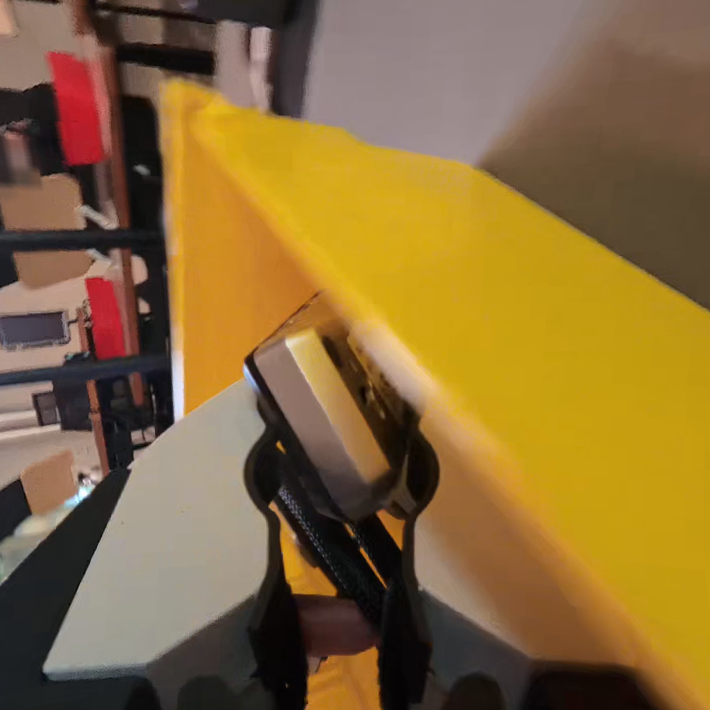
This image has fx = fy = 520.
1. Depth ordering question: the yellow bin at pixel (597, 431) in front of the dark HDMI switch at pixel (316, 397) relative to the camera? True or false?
true
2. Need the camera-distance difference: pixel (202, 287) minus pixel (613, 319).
It's 8.8 centimeters deeper.
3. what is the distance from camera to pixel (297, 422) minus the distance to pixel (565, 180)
Something like -6.0 centimeters.
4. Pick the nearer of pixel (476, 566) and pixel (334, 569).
Pretty sure it's pixel (476, 566).
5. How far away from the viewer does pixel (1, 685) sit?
5.5 centimeters from the camera.
